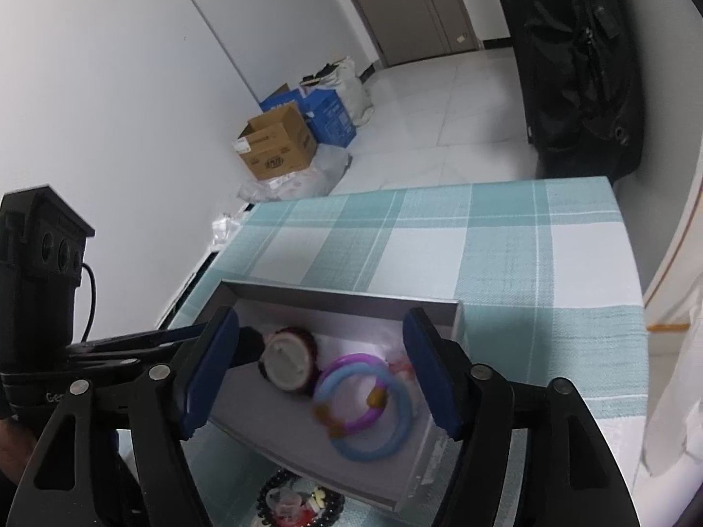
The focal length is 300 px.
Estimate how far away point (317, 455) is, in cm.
14.8
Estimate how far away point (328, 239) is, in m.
0.306
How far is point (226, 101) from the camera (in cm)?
118.0
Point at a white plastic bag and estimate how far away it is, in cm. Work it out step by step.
Position in the image: (328, 165)
Edges: (256, 203), (350, 156)
Size in the image = sqrt((350 - 256)^2 + (203 - 156)^2) = 105 px
True size: about 43.5 cm
Distance = focal length * true size / size in the image = 300 * 43.5 / 105 = 124.3 cm
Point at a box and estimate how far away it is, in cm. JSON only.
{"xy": [277, 143], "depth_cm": 109.7}
